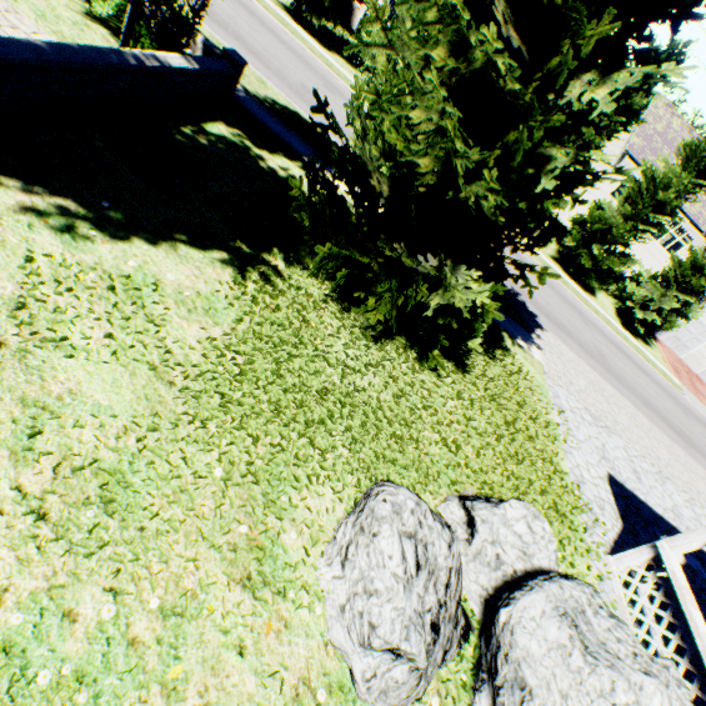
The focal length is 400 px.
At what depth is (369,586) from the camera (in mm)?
3606

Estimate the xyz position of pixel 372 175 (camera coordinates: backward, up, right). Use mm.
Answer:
(-6021, 2633, 301)

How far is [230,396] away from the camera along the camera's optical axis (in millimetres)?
4439

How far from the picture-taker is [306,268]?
23.4ft

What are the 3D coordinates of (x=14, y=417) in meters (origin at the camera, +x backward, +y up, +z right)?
(-3.18, -0.52, -2.67)

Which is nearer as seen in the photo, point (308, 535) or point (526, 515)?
point (308, 535)

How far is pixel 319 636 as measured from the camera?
137 inches

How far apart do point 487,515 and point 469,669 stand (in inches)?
64.6

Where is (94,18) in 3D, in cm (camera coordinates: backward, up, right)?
(-827, 670, -519)

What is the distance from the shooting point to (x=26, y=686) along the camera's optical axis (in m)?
2.36

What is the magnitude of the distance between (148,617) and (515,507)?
4.50 meters

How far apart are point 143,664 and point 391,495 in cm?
244

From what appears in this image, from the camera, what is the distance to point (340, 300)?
23.2 feet

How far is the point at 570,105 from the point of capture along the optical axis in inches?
246

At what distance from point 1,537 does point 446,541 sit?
378cm

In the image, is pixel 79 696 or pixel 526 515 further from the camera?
pixel 526 515

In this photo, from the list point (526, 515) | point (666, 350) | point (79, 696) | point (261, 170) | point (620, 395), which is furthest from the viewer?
point (666, 350)

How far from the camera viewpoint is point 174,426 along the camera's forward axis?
12.7ft

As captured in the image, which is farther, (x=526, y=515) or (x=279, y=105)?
(x=279, y=105)

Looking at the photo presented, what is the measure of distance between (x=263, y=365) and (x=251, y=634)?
282cm

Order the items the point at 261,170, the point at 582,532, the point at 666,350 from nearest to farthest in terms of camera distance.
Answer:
1. the point at 582,532
2. the point at 261,170
3. the point at 666,350

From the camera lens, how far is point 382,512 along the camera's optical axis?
157 inches

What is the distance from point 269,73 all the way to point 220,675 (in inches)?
617
